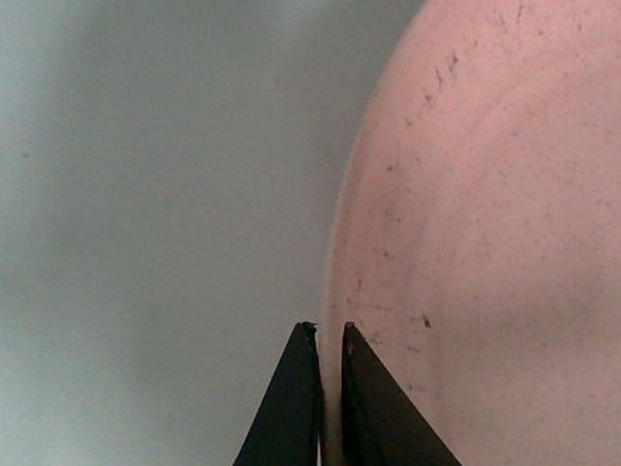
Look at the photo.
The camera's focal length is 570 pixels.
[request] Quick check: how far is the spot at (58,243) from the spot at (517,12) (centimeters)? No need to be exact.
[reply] It comes to 13 cm.
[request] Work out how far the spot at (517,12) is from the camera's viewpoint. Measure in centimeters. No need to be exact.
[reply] Roughly 14 cm.
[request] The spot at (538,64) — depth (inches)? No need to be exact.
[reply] Roughly 6 in.
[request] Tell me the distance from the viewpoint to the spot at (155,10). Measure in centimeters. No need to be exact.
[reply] 15 cm.
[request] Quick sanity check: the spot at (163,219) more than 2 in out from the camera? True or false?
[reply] true
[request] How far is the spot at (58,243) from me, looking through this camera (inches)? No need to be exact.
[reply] Roughly 5 in from the viewpoint.
